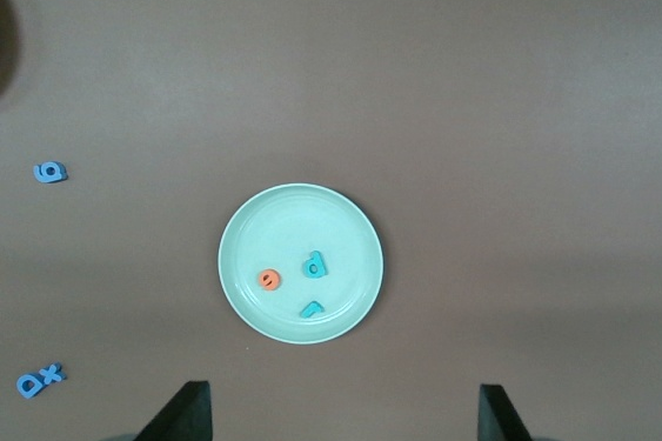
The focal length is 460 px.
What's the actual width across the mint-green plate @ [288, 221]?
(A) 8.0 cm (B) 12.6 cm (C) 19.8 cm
(C)
